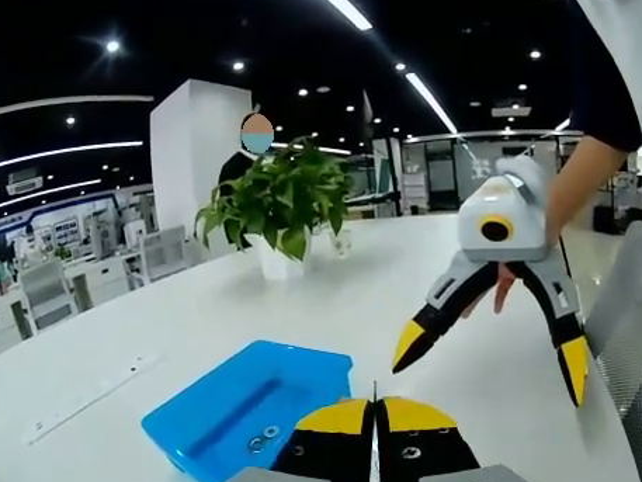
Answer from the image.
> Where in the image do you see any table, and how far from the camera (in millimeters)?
(388, 280), 613 millimeters
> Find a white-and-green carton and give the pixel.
I can't see the white-and-green carton here.
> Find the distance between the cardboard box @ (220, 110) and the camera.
I can't answer that: there isn't a cardboard box in the photo.
